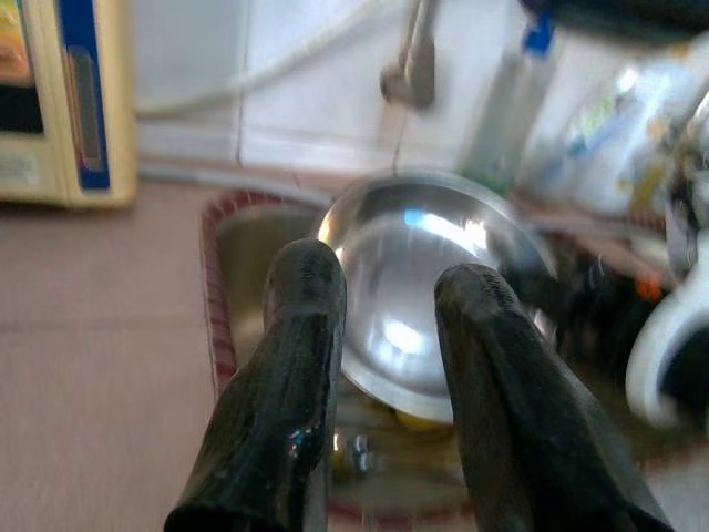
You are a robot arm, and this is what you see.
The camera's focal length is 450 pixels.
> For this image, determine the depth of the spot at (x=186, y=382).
About 22.3 centimeters.
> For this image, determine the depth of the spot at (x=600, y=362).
About 22.7 centimeters.
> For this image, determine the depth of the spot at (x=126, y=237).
About 31.8 centimeters.
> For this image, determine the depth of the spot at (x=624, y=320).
About 21.5 centimeters.
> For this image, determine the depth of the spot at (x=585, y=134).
About 56.5 centimeters.
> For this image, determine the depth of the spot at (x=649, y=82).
About 54.6 centimeters.
